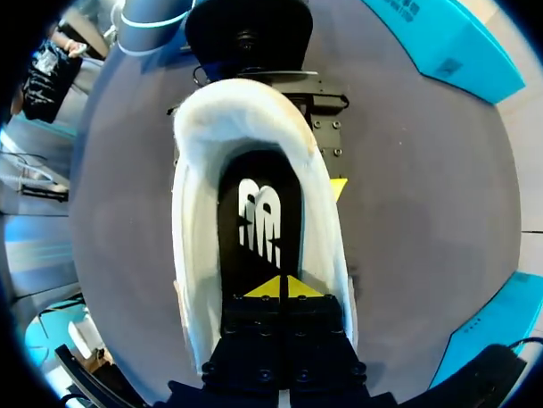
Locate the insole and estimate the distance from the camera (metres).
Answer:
(259, 220), 0.124 metres

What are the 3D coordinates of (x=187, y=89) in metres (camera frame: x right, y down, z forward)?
(-0.105, -0.139, 0.183)

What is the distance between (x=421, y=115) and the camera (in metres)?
0.157

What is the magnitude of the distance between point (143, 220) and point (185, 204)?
141 millimetres

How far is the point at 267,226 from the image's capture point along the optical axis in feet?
0.405

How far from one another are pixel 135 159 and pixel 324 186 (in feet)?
0.736

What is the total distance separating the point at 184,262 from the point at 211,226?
0.106 ft

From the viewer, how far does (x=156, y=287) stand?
0.172 metres

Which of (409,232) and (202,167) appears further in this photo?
(409,232)

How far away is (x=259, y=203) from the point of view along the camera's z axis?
4.86 inches

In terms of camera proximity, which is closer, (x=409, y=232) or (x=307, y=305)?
(x=307, y=305)

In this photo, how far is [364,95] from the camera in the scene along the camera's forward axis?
165mm

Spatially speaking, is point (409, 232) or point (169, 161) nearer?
point (409, 232)

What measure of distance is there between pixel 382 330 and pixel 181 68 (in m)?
0.416

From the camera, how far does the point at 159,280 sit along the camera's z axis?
0.172 meters

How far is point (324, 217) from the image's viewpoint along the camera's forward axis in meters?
0.079

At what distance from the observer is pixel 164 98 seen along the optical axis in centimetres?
18.5

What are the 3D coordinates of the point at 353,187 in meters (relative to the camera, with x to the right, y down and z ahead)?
(0.075, -0.015, 0.161)
